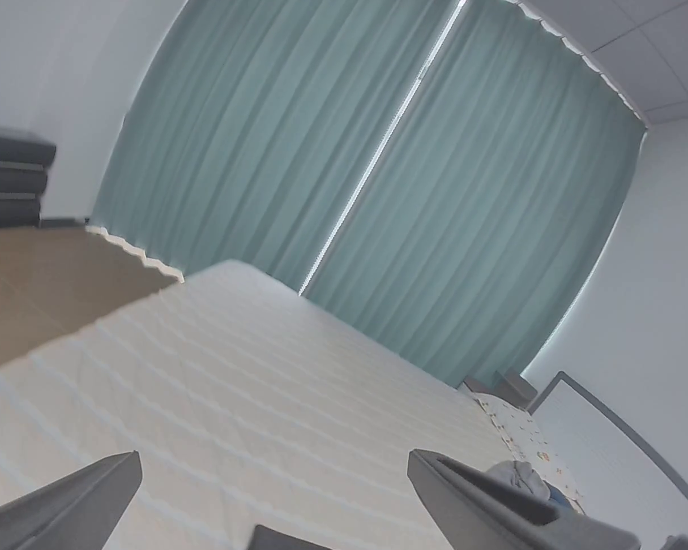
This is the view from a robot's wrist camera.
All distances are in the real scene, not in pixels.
### Distance of the point at column 29, row 482 relative to the point at column 477, row 81?
2.380 m

### From where the camera sits, does the point at column 29, row 482 lie nearer than the point at column 51, row 186?
yes

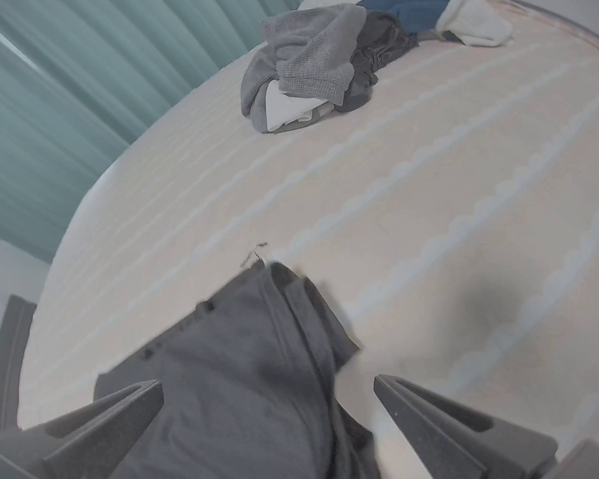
### Distance of the point at column 439, row 339 relative to the point at column 97, row 262?
0.617 m

### From where the camera sits, does the point at column 217, row 218 lie nearer than the point at column 408, row 449?
no

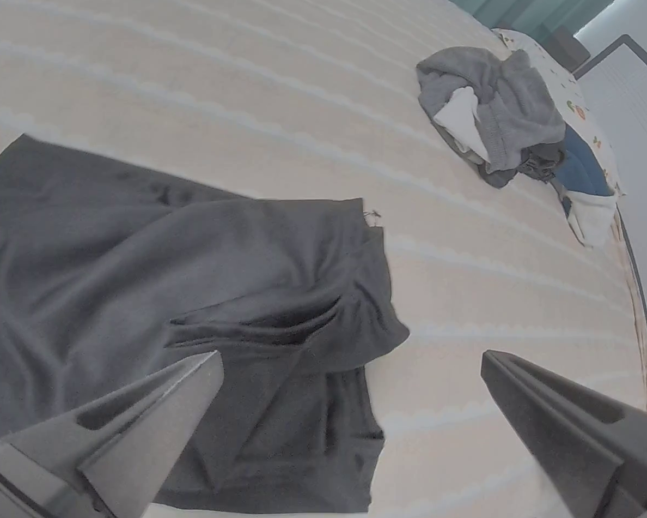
### Distance of the point at column 418, row 274 relative to the point at column 237, row 16?
0.362 m

### From where the camera sits, does the point at column 126, row 226 lie nearer than the point at column 444, row 353?
yes

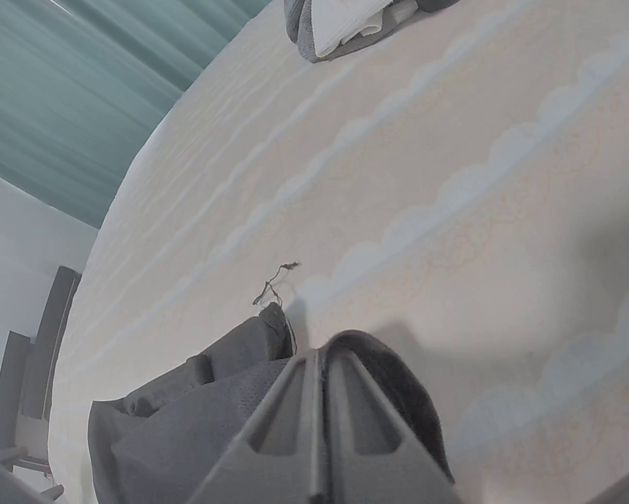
### Distance of the point at column 446, row 387 relative to the point at column 418, row 189?
0.081 m

### From where the camera sits, does the point at column 290, row 165 lie nearer than the point at column 544, row 119?
no

